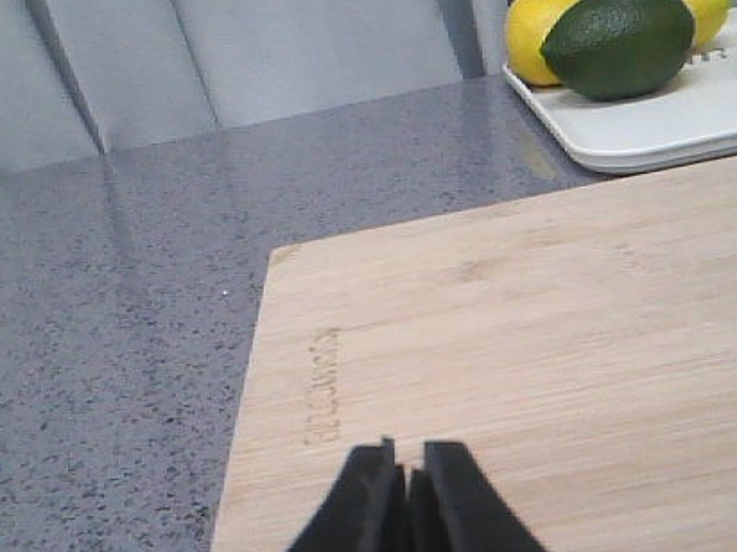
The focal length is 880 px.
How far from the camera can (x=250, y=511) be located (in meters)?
0.21

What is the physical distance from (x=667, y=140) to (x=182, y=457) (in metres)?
0.29

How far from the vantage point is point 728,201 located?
32.6 cm

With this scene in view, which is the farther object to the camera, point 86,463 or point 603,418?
point 86,463

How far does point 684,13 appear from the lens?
498 mm

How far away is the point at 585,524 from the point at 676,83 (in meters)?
0.41

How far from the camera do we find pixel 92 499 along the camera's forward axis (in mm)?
269

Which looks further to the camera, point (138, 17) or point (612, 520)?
point (138, 17)

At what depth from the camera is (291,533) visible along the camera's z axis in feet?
0.67

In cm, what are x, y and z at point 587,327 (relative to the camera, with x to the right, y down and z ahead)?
(6.6, 1.5, 26.3)

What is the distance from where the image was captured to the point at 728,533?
0.18 metres

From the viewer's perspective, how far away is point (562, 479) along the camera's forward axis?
202 millimetres

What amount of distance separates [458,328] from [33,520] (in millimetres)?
140

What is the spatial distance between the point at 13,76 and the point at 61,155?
0.209 feet

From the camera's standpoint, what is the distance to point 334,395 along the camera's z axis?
0.842ft

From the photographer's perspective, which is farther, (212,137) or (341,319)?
(212,137)

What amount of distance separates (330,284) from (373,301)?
0.03 m

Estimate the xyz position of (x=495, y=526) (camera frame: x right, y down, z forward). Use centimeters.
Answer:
(1.4, 2.7, 9.3)

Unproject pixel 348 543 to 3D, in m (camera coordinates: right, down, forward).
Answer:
(-0.002, 0.028, 0.091)

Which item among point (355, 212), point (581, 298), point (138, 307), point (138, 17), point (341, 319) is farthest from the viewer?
point (138, 17)

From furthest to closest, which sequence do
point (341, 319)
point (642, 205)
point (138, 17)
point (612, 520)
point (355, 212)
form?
point (138, 17) > point (355, 212) > point (642, 205) > point (341, 319) > point (612, 520)

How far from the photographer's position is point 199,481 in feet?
0.86

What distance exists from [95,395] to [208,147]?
0.33m
